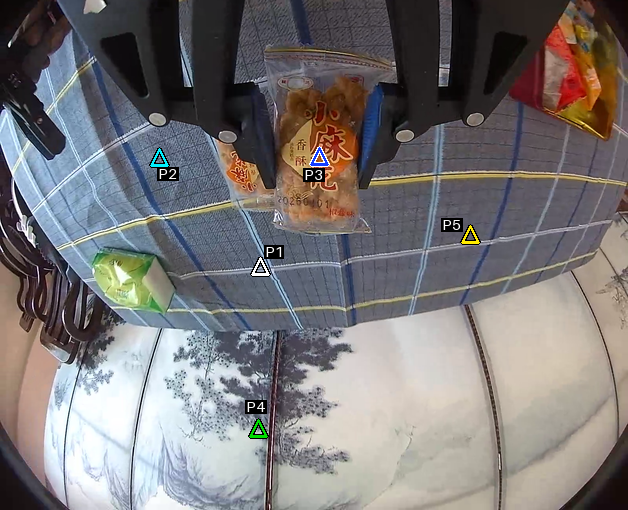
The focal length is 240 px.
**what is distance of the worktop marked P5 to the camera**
Roughly 0.273 m

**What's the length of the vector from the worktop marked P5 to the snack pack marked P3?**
Roughly 0.270 m

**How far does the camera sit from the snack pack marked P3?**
Roughly 0.096 m

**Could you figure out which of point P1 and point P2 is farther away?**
Point P1

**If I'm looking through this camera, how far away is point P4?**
Roughly 0.412 m

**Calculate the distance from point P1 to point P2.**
Roughly 0.188 m

